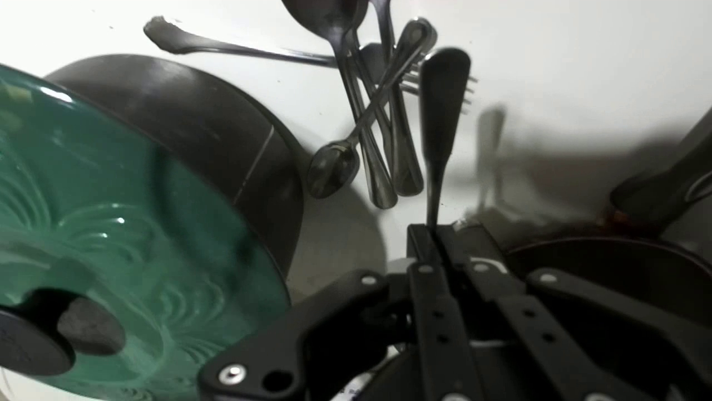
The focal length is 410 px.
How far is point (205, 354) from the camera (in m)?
0.202
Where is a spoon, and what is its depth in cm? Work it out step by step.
Location: (332, 170)
Edges: (313, 195), (432, 27)
Size in the image = sqrt((432 - 313)^2 + (195 - 27)^2) = 206 px
Real size: about 13.0 cm
Depth = focal length * real size / size in the image = 410 * 13.0 / 206 = 25.9 cm
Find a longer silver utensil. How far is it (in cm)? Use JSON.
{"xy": [446, 64], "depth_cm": 13.3}
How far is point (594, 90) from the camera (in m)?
0.228
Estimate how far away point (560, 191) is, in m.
0.272
